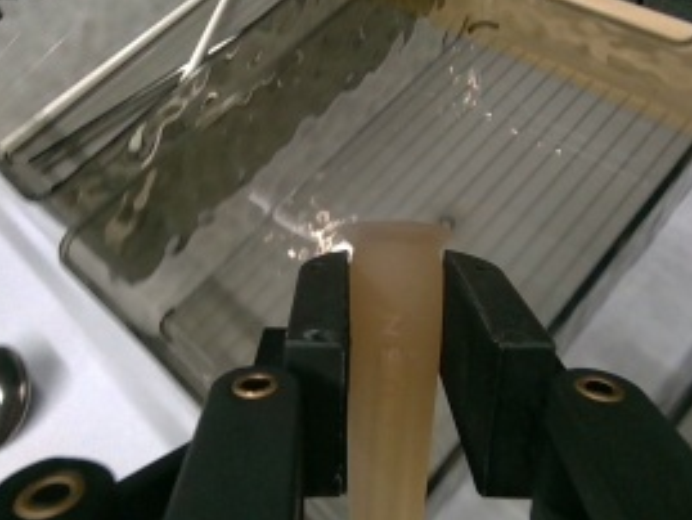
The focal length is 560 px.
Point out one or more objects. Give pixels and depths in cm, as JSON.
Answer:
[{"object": "tan wooden handle", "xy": [387, 371], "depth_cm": 8.5}]

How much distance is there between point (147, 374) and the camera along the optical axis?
255 millimetres

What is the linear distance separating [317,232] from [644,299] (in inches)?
5.78

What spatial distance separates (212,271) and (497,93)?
0.578ft

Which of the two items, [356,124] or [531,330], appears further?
[356,124]

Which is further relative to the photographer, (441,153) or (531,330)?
(441,153)

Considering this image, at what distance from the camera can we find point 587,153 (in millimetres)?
270

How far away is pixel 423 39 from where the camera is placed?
30.2cm

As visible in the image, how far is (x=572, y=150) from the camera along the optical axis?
0.272m

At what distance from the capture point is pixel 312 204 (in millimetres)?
285

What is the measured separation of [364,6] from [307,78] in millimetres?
41

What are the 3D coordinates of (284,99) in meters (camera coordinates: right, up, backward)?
(-0.029, 0.076, -0.263)

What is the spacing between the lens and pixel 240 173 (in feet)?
0.901

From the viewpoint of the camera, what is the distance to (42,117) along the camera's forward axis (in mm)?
347

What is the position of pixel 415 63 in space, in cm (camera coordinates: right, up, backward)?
(3.8, 10.9, -30.8)

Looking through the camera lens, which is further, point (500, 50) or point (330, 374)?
point (500, 50)

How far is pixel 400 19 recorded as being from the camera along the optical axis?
0.909 ft
